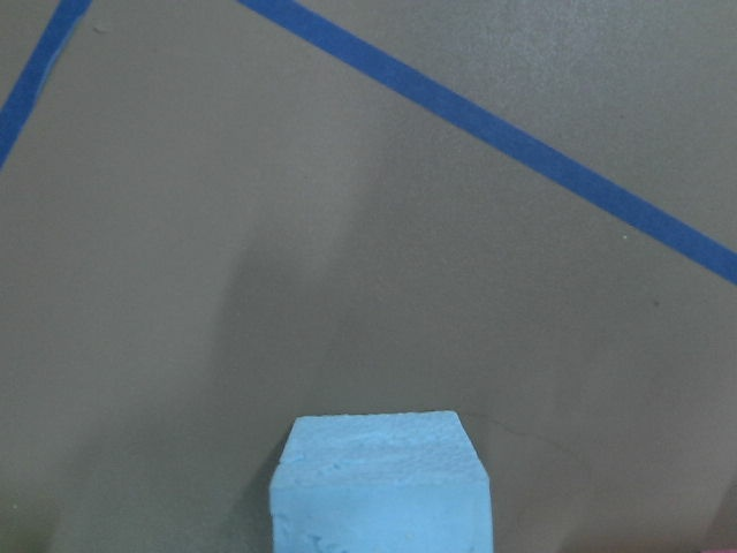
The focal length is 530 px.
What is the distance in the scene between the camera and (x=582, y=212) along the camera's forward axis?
19.5 cm

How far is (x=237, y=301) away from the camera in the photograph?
0.645 feet

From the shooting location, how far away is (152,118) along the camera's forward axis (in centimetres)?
19.2

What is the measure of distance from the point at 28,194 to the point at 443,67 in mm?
158

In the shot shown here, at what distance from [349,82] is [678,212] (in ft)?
0.425

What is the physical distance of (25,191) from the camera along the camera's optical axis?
194 millimetres

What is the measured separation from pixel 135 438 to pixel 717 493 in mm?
222

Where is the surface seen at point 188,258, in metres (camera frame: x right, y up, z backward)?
(-0.066, 0.006, -0.195)

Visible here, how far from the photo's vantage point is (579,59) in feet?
0.627

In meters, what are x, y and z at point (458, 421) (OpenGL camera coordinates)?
(0.032, -0.052, -0.189)

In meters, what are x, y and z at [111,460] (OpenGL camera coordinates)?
(-0.097, -0.070, -0.200)

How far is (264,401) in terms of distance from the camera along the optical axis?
199 mm

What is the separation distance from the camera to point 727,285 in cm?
19.7

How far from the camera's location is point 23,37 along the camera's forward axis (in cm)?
19.0

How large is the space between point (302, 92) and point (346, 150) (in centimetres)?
2.6

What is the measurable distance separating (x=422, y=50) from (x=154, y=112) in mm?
99

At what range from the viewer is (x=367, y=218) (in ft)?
0.639
